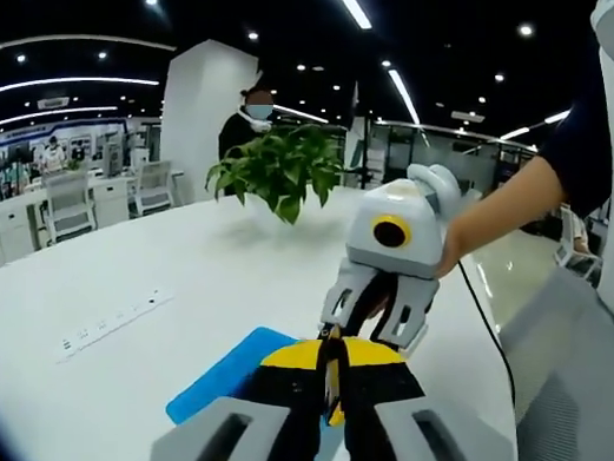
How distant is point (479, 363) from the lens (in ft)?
0.847

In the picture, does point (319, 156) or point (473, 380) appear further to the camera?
point (319, 156)

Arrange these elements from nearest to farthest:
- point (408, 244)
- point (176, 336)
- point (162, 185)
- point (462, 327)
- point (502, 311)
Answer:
point (408, 244), point (176, 336), point (462, 327), point (502, 311), point (162, 185)

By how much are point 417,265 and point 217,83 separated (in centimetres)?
354.4

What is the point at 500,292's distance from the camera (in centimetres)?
181.8

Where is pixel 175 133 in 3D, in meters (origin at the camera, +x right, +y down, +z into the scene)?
(-1.873, -1.324, 2.941)

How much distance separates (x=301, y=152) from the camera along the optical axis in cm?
66.4

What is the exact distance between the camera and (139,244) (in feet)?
2.029

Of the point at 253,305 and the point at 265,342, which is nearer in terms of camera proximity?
the point at 265,342

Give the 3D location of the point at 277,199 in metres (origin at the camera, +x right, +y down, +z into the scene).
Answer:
(-0.079, -0.082, 0.661)

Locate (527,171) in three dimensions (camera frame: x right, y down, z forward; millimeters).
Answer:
(258, -70, 201)

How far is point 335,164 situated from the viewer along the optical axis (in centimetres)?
71.2

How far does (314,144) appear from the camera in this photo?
700mm

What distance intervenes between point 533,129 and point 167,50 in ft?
24.631

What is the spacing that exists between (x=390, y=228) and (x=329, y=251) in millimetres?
504

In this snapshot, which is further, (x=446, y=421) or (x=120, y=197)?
(x=120, y=197)

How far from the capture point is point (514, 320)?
0.296 metres

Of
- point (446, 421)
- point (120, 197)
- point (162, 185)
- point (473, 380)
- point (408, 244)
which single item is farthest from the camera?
point (162, 185)

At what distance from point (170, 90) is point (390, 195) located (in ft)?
13.223

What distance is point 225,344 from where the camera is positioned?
12.42 inches

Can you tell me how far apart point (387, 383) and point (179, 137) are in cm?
359.8

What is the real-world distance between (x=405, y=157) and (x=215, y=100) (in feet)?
14.190

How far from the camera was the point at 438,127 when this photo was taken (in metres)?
4.819
